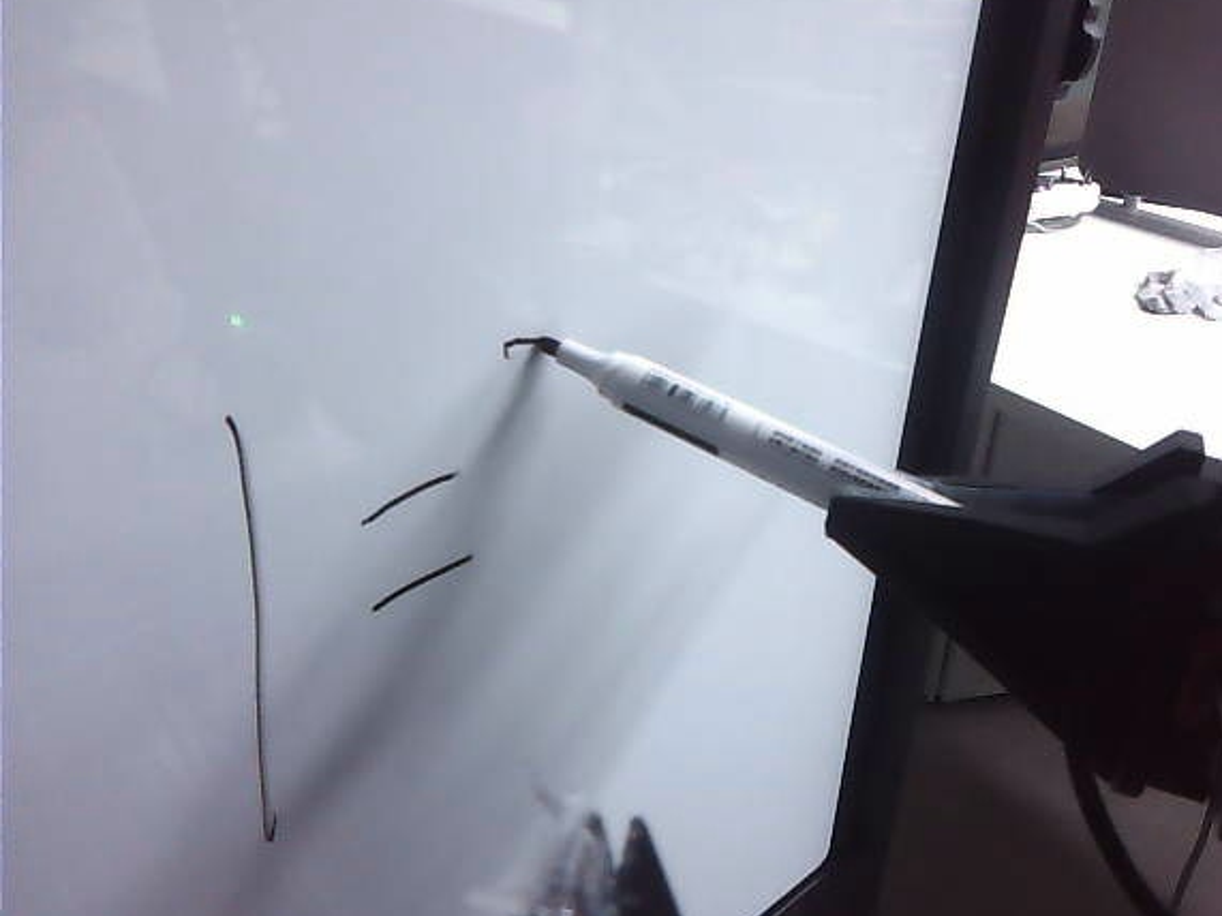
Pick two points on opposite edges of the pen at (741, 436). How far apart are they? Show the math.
Actual span: about 10.3 cm
Opposite edges: (517, 338), (874, 495)
Span in pixels = sqrt((874 - 517)^2 + (495 - 338)^2) = 390 px
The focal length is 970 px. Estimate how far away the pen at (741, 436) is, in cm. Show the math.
Depth = focal length * actual span / span in pixels = 970 * 10.3 / 390 = 25.6 cm
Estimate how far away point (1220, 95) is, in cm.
138.0
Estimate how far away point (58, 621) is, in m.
0.205
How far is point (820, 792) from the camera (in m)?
0.507
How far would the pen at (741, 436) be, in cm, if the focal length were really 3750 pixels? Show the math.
Depth = focal length * actual span / span in pixels = 3750 * 10.3 / 390 = 99.0 cm
